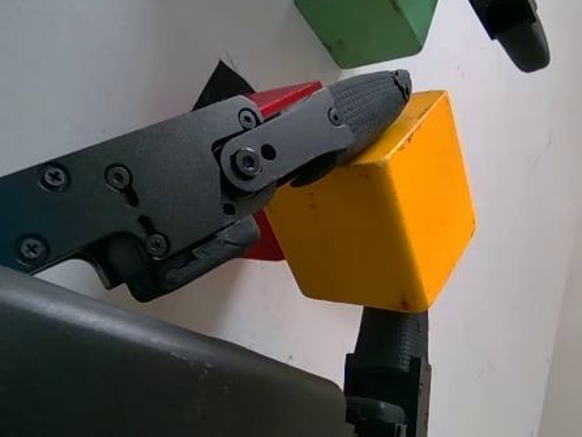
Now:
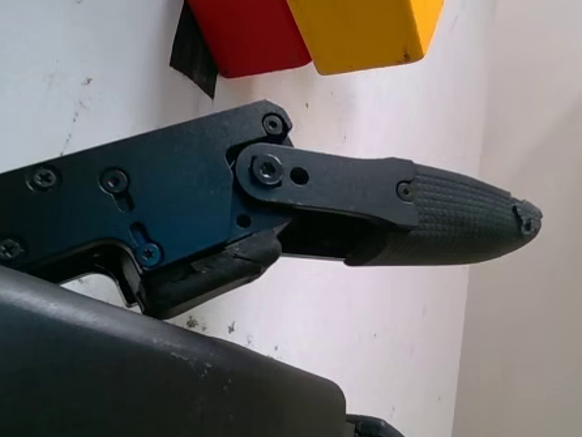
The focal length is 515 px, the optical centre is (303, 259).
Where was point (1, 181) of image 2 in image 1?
on the gripper
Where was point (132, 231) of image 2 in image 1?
on the gripper
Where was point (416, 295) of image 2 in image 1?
out of view
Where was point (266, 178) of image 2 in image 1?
moved
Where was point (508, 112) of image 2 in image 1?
out of view
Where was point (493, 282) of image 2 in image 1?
out of view
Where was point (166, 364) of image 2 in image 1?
on the gripper
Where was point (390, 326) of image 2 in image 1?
out of view
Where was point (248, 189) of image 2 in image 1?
moved
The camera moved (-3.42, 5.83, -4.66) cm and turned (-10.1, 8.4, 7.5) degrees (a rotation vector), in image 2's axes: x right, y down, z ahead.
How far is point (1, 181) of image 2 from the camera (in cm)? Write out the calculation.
Match in image 1: it moves with the camera, so can't triangulate
Depth by eye ≈ 7.1 cm
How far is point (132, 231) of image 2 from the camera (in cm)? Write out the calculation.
Match in image 1: it moves with the camera, so can't triangulate
Depth by eye ≈ 8.0 cm
